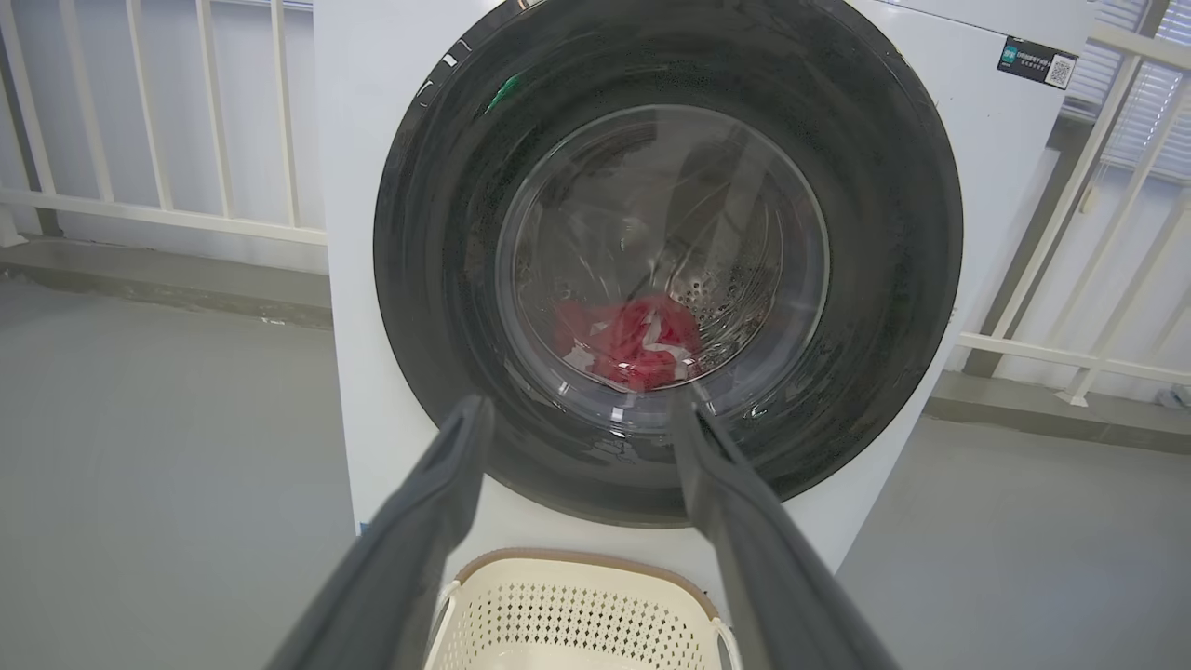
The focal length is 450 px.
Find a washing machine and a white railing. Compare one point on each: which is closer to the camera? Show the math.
Washing machine: at (672, 196), depth ≈ 40.4 cm
White railing: at (100, 206), depth ≈ 98.7 cm
Compare the depths: 40.4 < 98.7
Closer to the camera: washing machine
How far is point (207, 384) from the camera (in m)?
0.894
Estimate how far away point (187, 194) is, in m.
0.980
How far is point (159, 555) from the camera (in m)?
0.561
